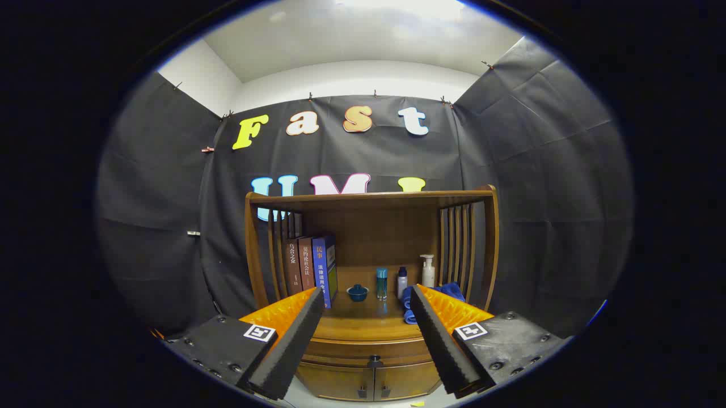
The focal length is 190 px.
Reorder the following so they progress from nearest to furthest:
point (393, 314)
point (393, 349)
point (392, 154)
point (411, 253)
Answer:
point (393, 349) → point (393, 314) → point (411, 253) → point (392, 154)

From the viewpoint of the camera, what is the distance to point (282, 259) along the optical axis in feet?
1.556

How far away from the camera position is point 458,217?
51.7 centimetres

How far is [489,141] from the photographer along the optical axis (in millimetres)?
868

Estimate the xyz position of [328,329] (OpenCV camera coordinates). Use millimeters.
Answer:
(-98, 344, 373)

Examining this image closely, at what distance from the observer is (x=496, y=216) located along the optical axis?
0.329 meters

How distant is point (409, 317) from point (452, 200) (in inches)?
13.96

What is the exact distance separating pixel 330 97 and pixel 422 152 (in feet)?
2.589

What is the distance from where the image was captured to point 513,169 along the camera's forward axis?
72.8 cm

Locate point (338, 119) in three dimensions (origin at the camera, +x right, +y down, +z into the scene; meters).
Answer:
(-0.178, -0.675, 1.039)

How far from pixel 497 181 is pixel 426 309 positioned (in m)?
1.061

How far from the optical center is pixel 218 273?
3.000 ft

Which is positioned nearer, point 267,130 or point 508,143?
point 508,143

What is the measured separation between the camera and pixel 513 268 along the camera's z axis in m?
0.689

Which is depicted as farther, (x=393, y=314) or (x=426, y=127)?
(x=426, y=127)

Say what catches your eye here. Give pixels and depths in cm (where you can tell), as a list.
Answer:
- small dark knob (374, 359)
- countertop (363, 326): 39.4 cm
- folded blue cloth (447, 292)
- white pump bottle (429, 270): 57.6 cm
- small dark teal lidded bowl (358, 293): 54.7 cm
- dark-capped bottle (402, 281): 57.2 cm

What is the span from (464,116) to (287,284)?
1.497 m

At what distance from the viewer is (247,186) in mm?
992
